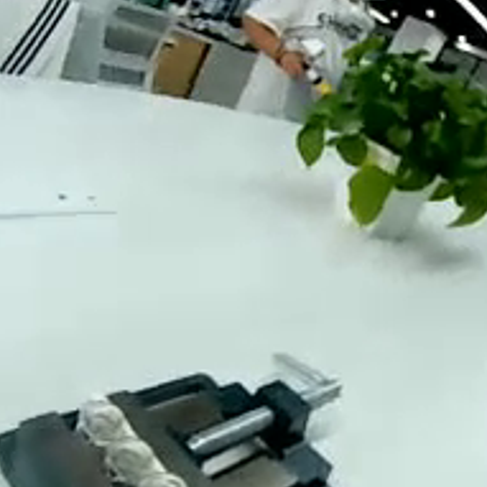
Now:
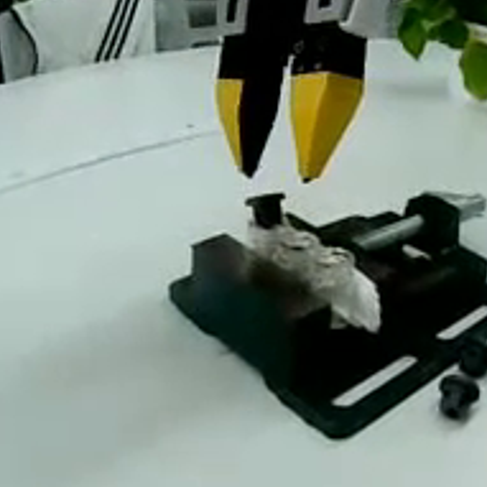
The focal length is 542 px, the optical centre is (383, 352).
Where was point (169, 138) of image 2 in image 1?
[38, 209]
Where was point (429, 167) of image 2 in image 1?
[287, 313]
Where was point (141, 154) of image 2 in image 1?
[4, 222]
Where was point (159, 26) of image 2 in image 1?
[72, 51]
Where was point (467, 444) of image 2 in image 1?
out of view
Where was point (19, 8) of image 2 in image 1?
out of view
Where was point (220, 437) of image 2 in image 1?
out of view
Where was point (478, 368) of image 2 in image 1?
out of view
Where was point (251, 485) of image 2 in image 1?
out of view
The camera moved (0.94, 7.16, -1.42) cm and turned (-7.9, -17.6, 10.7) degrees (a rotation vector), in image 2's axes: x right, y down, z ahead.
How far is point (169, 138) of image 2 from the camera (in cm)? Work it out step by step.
Match in image 1: (38, 209)
Lens distortion: too large to triangulate
Depth by eye ~ 49.1 cm
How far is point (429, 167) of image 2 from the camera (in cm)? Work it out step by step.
Match in image 1: (287, 313)
Lens distortion: too large to triangulate
Depth by eye ~ 49.9 cm
